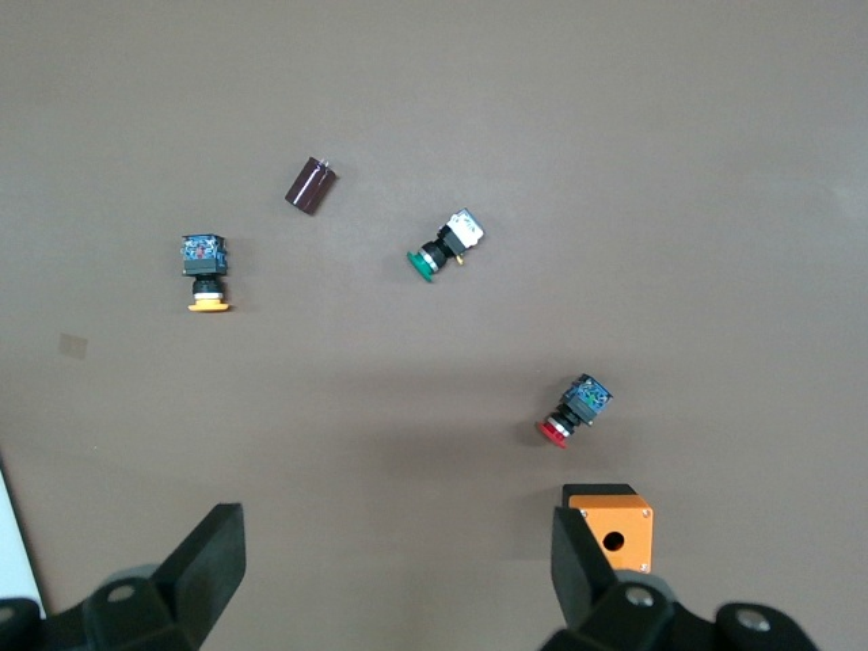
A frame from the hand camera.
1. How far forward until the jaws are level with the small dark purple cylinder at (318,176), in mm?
About 391 millimetres.
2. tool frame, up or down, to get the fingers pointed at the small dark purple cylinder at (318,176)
Up.
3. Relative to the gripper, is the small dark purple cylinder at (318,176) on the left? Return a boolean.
True
